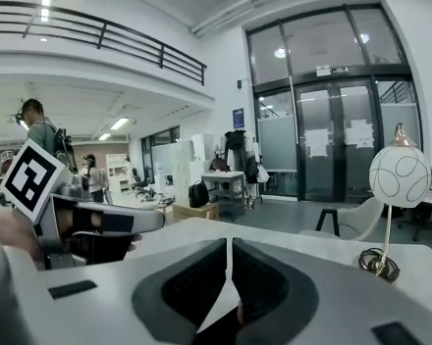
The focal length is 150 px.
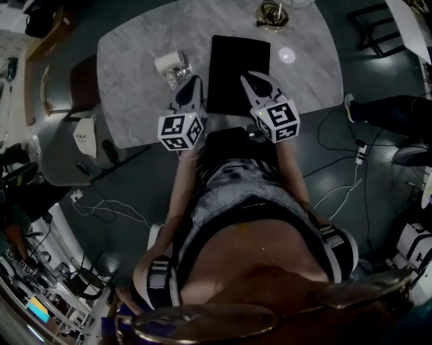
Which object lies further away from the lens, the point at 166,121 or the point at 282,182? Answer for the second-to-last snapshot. point at 166,121
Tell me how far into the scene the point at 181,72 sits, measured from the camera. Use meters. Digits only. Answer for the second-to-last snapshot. 2.99
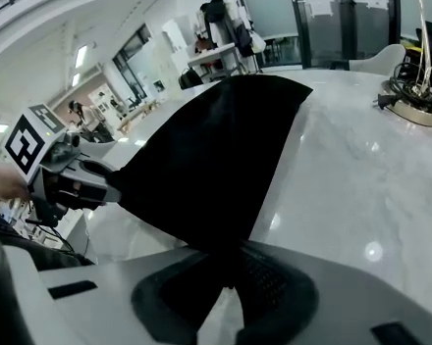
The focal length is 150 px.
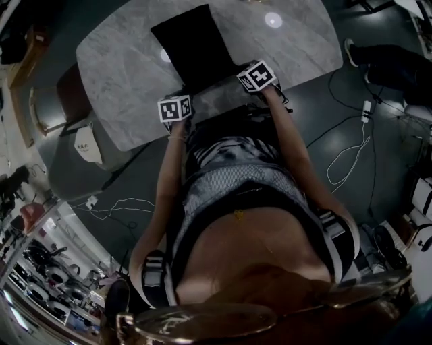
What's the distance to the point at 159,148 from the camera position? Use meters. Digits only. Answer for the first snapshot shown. 5.26
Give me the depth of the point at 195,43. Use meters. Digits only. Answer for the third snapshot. 2.31
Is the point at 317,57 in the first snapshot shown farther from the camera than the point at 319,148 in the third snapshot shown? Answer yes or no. yes
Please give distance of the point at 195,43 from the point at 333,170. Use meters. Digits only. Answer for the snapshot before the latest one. 3.34
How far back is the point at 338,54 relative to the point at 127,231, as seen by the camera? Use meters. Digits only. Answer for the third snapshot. 1.37
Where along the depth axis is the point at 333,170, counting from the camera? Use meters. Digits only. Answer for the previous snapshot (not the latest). 0.15
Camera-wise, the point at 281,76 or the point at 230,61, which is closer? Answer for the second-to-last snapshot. point at 281,76
